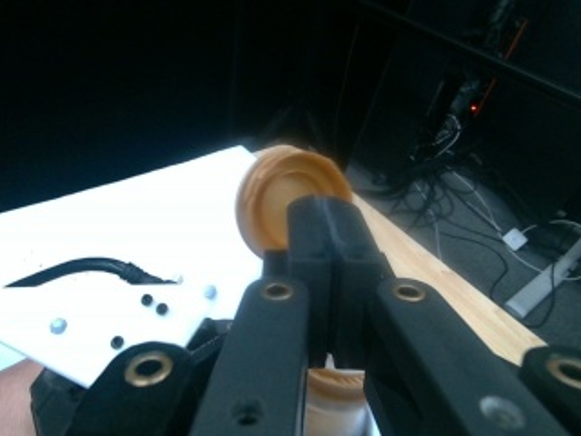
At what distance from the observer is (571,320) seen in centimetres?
136.9

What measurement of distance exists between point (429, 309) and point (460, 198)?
188.1cm

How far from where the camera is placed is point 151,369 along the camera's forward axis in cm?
6.1

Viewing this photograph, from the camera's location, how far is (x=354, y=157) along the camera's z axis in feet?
5.129

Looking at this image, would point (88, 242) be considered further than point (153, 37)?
No

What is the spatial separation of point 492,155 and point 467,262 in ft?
1.991

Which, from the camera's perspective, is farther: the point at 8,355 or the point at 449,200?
the point at 449,200

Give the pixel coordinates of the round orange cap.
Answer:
(289, 193)

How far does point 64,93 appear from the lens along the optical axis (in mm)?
844

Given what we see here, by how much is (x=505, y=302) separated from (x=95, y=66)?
1.433 meters

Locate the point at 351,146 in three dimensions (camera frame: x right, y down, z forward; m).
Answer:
(0.234, -0.276, 1.523)

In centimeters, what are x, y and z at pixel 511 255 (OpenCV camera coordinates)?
(87.5, 14.8, 156.2)

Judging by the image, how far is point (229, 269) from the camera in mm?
421

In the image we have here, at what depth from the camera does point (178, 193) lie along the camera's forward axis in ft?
1.621

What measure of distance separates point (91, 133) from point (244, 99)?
1.533 ft

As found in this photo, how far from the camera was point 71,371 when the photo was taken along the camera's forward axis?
0.123 m

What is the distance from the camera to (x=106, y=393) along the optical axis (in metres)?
0.054

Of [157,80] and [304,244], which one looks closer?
[304,244]
